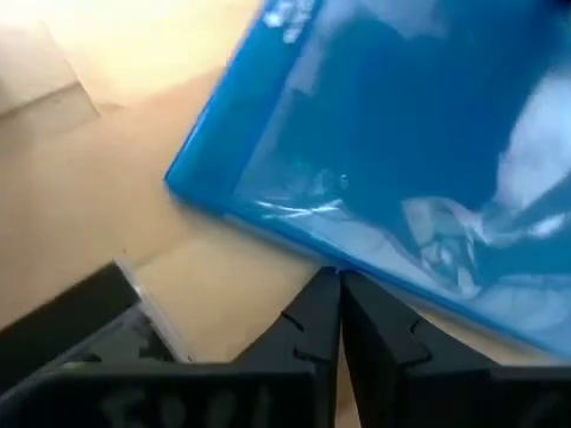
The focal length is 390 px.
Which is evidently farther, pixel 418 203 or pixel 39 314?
pixel 418 203

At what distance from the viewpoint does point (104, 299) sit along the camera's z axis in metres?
0.098

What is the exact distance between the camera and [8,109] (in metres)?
0.107

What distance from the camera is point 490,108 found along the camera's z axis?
0.429ft

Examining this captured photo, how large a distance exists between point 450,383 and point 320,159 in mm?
83

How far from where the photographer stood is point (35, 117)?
0.108 metres

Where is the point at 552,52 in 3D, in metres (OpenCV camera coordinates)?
(0.102, -0.062, 0.141)

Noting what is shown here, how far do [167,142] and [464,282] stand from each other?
0.098 meters

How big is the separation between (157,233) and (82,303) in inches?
0.96

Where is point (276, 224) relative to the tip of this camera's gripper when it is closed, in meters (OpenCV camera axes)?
(-0.018, -0.017, 0.001)

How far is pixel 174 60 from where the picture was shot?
4.67 inches

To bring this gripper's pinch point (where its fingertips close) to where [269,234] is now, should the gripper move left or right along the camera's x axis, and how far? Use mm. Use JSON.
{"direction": "left", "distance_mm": 20}

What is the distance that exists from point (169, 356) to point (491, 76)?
0.453 feet

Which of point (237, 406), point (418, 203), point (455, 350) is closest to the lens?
point (237, 406)

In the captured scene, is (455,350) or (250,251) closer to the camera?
(455,350)

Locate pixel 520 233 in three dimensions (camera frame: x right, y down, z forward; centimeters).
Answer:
(7.7, 0.6, 12.2)

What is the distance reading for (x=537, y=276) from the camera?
11.9cm

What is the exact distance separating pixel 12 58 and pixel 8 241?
53 mm

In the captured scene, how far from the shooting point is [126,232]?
0.104 m

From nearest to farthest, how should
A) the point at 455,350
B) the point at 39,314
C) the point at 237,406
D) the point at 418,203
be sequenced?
the point at 237,406, the point at 455,350, the point at 39,314, the point at 418,203

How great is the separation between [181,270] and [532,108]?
5.18 inches

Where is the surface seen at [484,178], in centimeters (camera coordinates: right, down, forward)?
(6.6, -1.2, 12.4)

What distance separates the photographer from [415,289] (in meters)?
0.111

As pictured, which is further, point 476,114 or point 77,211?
point 476,114

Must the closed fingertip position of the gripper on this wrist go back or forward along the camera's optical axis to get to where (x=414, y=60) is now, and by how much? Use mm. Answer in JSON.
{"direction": "forward", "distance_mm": 21}

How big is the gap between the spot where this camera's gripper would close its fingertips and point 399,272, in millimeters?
18

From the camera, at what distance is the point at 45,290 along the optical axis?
96 millimetres
